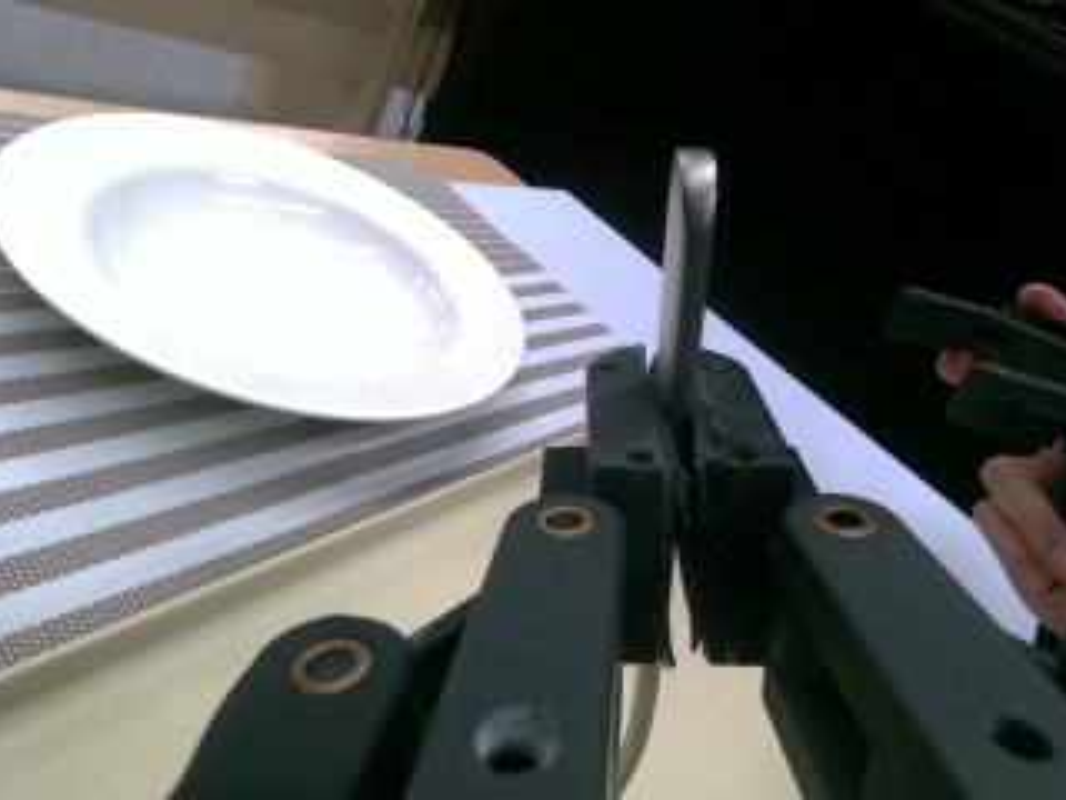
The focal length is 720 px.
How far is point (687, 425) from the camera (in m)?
0.09
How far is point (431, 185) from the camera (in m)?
0.53
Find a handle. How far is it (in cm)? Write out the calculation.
Position in the image: (691, 251)
Endpoints: (673, 427), (696, 148)
Apparent span = sqrt((696 - 673)^2 + (427 - 148)^2) = 280 px
True span: about 3.4 cm
Distance from the camera = focal length * true span / apparent span = 720 * 3.4 / 280 = 8.7 cm
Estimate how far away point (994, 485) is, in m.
0.34
